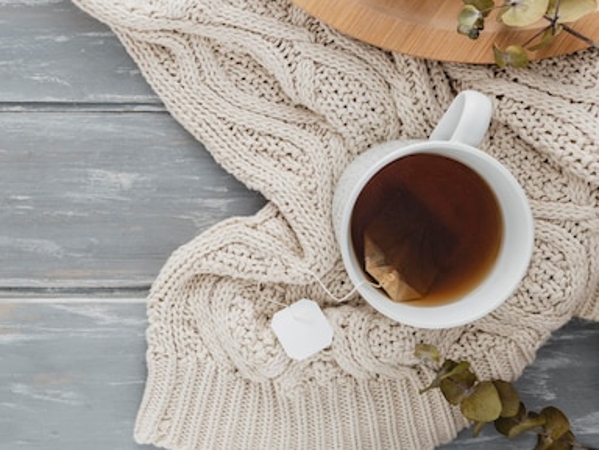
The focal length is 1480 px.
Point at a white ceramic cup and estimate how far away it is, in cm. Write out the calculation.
Location: (501, 185)
Edges: (442, 325), (464, 91)
Size in the image = √((464 - 442)² + (325 - 91)²) = 235 px
Physical size ≈ 11.0 cm
Distance = focal length · physical size / size in the image = 1480 · 11.0 / 235 = 69.3 cm
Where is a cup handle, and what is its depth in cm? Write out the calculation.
Location: (465, 119)
Edges: (431, 139), (489, 97)
Size in the image = √((489 - 431)² + (139 - 97)²) = 72 px
Physical size ≈ 3.3 cm
Distance = focal length · physical size / size in the image = 1480 · 3.3 / 72 = 67.8 cm
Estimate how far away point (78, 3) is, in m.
0.750
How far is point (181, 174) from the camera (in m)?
0.767
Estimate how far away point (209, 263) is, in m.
0.750
